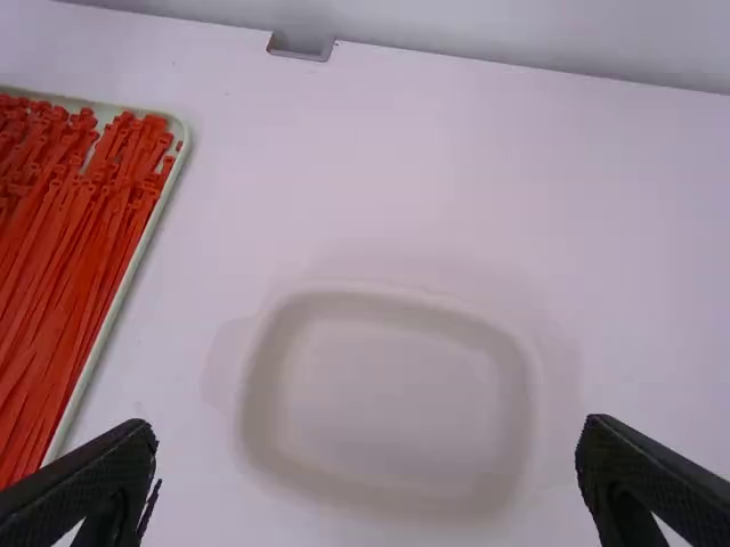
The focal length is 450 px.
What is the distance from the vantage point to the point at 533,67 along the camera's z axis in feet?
1.459

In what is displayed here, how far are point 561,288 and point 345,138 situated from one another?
8.85 inches

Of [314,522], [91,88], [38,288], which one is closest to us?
[314,522]

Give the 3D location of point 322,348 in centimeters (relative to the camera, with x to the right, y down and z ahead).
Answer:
(-3.3, 5.1, 33.1)

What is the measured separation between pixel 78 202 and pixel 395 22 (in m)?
0.334

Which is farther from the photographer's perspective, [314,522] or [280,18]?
[280,18]

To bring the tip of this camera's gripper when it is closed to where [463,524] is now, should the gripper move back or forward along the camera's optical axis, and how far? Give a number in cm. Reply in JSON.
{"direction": "forward", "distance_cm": 15.8}

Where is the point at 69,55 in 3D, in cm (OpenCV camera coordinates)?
(-30.3, -22.8, 45.1)

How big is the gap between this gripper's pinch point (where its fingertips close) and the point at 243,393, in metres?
0.212

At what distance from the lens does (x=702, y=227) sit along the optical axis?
1.180 ft

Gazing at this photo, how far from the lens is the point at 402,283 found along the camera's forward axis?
351 mm

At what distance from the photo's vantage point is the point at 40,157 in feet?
1.292

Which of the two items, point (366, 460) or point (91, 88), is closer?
point (366, 460)

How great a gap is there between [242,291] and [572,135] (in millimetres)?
317

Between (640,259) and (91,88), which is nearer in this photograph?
(640,259)

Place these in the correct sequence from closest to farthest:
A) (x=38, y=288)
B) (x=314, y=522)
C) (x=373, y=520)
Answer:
(x=373, y=520) < (x=314, y=522) < (x=38, y=288)

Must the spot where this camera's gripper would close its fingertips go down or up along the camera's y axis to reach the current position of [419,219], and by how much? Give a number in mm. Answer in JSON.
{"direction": "up", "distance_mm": 84}

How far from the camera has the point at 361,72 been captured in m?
0.432

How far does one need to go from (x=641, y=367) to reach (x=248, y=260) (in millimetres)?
308

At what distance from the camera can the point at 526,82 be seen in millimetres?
421

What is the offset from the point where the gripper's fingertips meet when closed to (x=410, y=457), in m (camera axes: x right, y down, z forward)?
(0.029, 0.086, 0.206)

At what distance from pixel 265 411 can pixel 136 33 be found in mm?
414

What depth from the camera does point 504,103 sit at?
0.413 m

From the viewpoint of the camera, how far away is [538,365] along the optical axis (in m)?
0.283

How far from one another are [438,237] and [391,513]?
205 mm

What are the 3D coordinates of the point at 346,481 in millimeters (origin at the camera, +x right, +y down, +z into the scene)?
(-14, 134, 295)

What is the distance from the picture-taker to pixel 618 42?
403 mm
